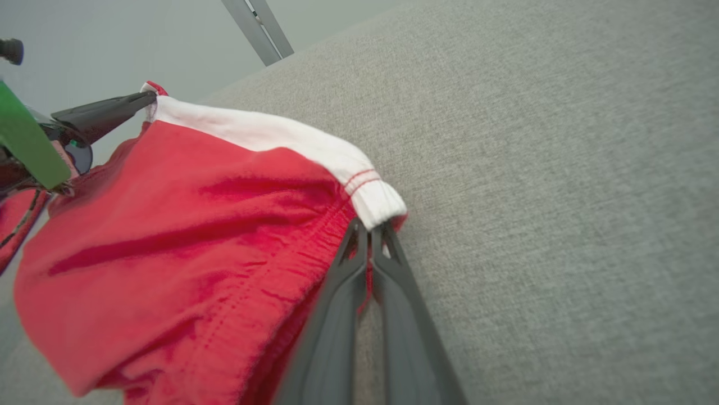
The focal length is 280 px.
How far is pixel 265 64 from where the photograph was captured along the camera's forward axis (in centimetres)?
61.4

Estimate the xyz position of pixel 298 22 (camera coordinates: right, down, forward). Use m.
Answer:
(-0.127, -0.367, 0.559)

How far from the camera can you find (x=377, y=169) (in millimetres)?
139

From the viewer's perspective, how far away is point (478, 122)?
133 mm

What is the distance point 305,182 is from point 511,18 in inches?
6.95

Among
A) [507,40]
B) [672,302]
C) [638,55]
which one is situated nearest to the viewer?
[672,302]

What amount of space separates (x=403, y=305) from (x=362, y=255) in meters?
0.020

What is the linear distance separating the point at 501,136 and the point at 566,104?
0.032 m

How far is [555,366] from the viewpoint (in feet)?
0.252

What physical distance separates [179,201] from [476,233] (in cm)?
14.5

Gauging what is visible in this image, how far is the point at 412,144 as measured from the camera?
140mm

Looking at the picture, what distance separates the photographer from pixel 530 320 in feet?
0.276

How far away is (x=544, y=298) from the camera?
0.086 metres

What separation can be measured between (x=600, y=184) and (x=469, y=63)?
103mm

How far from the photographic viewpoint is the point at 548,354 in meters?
0.079

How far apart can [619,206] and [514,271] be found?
0.139 ft

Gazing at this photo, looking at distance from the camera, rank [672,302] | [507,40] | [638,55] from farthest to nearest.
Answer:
[507,40]
[638,55]
[672,302]

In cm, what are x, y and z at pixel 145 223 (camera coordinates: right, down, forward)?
(-11.0, 1.1, 13.9)

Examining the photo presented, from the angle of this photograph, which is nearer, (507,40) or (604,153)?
(604,153)

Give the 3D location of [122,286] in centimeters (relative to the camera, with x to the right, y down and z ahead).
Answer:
(-11.0, 3.9, 12.4)

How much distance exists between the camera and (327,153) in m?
0.121

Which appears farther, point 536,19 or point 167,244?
point 536,19

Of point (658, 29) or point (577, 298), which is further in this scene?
point (658, 29)
